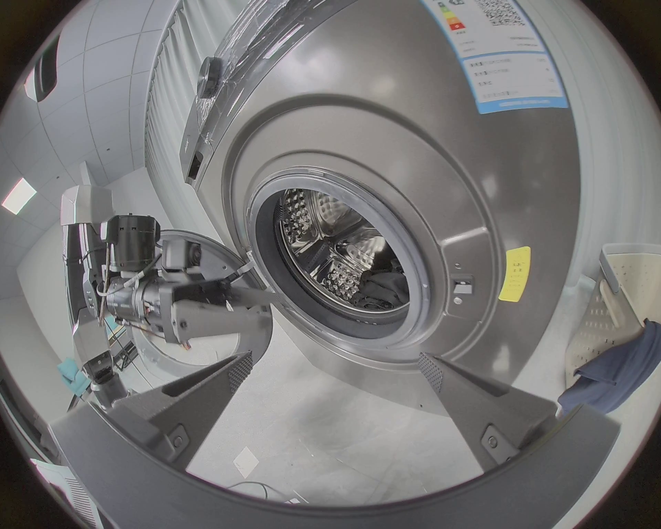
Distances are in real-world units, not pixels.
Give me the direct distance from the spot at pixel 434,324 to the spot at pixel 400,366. About 5.9 in
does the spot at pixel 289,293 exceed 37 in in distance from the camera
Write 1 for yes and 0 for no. 0
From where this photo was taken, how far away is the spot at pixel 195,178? About 12.6 in
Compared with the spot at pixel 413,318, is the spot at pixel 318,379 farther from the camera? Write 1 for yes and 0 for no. 1
